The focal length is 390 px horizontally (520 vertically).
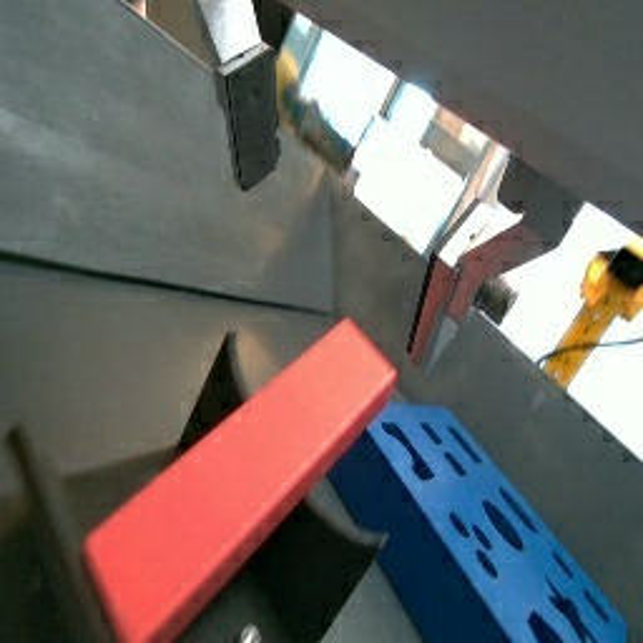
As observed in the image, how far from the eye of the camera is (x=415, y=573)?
0.28 meters

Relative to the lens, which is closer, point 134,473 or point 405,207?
point 134,473

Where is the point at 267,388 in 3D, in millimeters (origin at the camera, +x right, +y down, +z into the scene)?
(-24, 25, 198)

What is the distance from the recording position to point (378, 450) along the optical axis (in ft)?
1.02

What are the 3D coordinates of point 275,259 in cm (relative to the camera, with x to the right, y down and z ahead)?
(-5.4, -6.4, 54.1)

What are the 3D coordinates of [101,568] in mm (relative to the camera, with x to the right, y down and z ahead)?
(-80, 70, 145)

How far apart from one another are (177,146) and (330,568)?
35.4cm

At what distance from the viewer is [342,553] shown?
18.6 centimetres

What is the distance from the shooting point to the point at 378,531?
0.30 m

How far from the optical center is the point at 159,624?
139mm

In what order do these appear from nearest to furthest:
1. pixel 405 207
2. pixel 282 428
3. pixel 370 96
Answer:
pixel 282 428, pixel 405 207, pixel 370 96

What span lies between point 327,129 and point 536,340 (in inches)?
62.56

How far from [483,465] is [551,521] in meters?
0.15

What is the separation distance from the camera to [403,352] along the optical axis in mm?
615

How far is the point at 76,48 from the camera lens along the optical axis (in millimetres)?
330

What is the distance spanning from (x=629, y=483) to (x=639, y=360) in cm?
147.8

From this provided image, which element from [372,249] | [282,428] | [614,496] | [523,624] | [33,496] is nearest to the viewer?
[33,496]

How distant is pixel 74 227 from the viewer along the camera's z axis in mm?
310

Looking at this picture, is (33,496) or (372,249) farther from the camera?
(372,249)

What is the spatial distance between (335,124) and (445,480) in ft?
7.82

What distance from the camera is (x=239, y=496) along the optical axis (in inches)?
6.57

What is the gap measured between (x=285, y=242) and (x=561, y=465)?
1.434ft

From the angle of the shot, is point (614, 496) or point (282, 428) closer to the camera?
point (282, 428)
